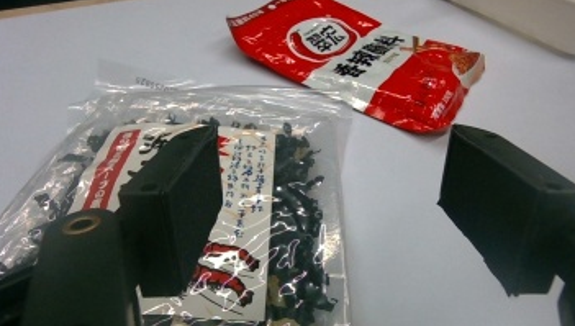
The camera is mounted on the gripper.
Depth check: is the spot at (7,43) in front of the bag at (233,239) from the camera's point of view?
nope
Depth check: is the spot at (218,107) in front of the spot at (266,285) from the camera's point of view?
nope
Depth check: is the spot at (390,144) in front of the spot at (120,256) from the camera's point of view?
nope
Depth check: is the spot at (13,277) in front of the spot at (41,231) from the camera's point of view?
yep
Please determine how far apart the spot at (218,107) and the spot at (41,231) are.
approximately 5.1 in
